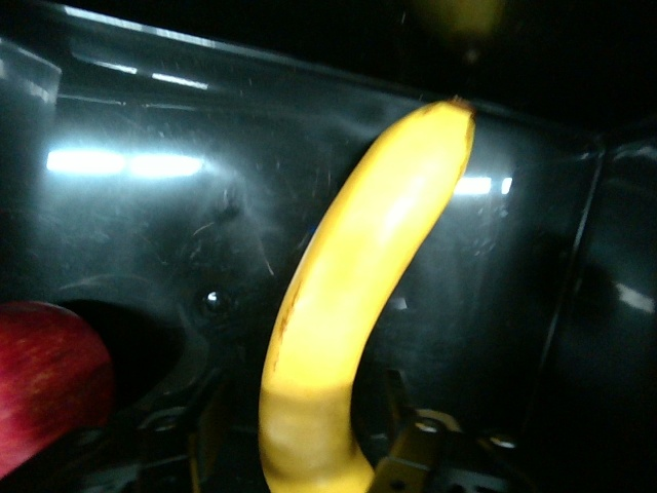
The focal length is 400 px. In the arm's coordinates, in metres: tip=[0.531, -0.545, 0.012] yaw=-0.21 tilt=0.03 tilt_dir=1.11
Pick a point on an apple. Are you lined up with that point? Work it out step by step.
Apple: pixel (46, 381)
Spot straight below the gripper: (306, 401)
Offset right in the image ≈ -0.081 m
Offset up in the image ≈ 0.025 m
Image right, in the arm's axes = (cos(yaw), sin(yaw)) = (cos(-0.21), sin(-0.21)) = (0.978, -0.208)
Image up, in the arm's axes = (-sin(yaw), cos(yaw)) = (0.208, 0.978)
Move = offset right × image right + offset up × image up = -0.081 × (0.978, -0.208) + 0.025 × (0.208, 0.978) = (-0.074, 0.041) m
New position = tip + move = (0.531, -0.545) + (-0.074, 0.041) = (0.457, -0.504) m
Distance to move = √((-0.074)² + 0.041²) = 0.085 m
Lined up (within 0.02 m)? 0.085 ≥ 0.02, so no
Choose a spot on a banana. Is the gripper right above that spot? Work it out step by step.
Banana: pixel (359, 298)
Spot straight below the gripper: (306, 401)
Offset right in the image ≈ 0.020 m
Offset up in the image ≈ 0.048 m
Image right, in the arm's axes = (cos(yaw), sin(yaw)) = (cos(-0.21), sin(-0.21)) = (0.978, -0.208)
Image up, in the arm's axes = (-sin(yaw), cos(yaw)) = (0.208, 0.978)
Move = offset right × image right + offset up × image up = 0.020 × (0.978, -0.208) + 0.048 × (0.208, 0.978) = (0.030, 0.043) m
New position = tip + move = (0.531, -0.545) + (0.030, 0.043) = (0.561, -0.502) m
Distance to move = √(0.030² + 0.043²) = 0.052 m
Lined up (within 0.02 m)? 0.052 ≥ 0.02, so no
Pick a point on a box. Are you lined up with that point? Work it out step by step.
Box: pixel (155, 205)
Spot straight below the gripper: (306, 401)
Offset right in the image ≈ -0.065 m
Offset up in the image ≈ 0.082 m
Image right, in the arm's axes = (cos(yaw), sin(yaw)) = (cos(-0.21), sin(-0.21)) = (0.978, -0.208)
Image up, in the arm's axes = (-sin(yaw), cos(yaw)) = (0.208, 0.978)
Move = offset right × image right + offset up × image up = -0.065 × (0.978, -0.208) + 0.082 × (0.208, 0.978) = (-0.047, 0.094) m
New position = tip + move = (0.531, -0.545) + (-0.047, 0.094) = (0.484, -0.451) m
Distance to move = √((-0.047)² + 0.094²) = 0.105 m
Lined up (within 0.02 m)? 0.105 ≥ 0.02, so no
